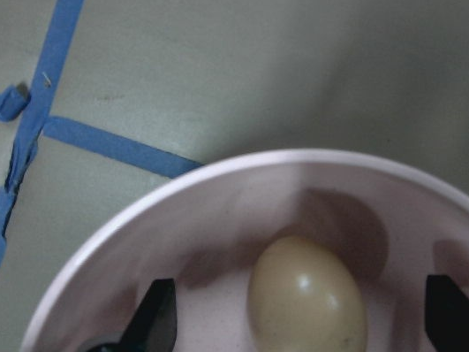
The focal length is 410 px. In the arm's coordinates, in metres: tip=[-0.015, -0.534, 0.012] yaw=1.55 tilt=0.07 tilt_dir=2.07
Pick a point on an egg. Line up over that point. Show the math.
Egg: pixel (305, 302)
Spot straight below the gripper: (297, 287)
Error right in the image ≈ 0.001 m
Error up in the image ≈ 0.004 m
Image right, in the arm's axes = (cos(yaw), sin(yaw)) = (cos(1.55), sin(1.55)) = (0.021, 1.000)
Image up, in the arm's axes = (-sin(yaw), cos(yaw)) = (-1.000, 0.021)
Move = error right × image right + error up × image up = 0.001 × (0.021, 1.000) + 0.004 × (-1.000, 0.021) = (-0.004, 0.001) m
New position = tip + move = (-0.015, -0.534) + (-0.004, 0.001) = (-0.019, -0.533) m
Distance to move = √((-0.004)² + 0.001²) = 0.004 m
Lined up before the move (within 0.02 m)? 0.004 < 0.02, so yes
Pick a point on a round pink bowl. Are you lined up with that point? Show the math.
Round pink bowl: pixel (396, 223)
Spot straight below the gripper: (297, 287)
Error right in the image ≈ 0.035 m
Error up in the image ≈ 0.029 m
Image right, in the arm's axes = (cos(yaw), sin(yaw)) = (cos(1.55), sin(1.55)) = (0.021, 1.000)
Image up, in the arm's axes = (-sin(yaw), cos(yaw)) = (-1.000, 0.021)
Move = error right × image right + error up × image up = 0.035 × (0.021, 1.000) + 0.029 × (-1.000, 0.021) = (-0.028, 0.036) m
New position = tip + move = (-0.015, -0.534) + (-0.028, 0.036) = (-0.043, -0.498) m
Distance to move = √((-0.028)² + 0.036²) = 0.046 m
Lined up (within 0.02 m)? 0.046 ≥ 0.02, so no
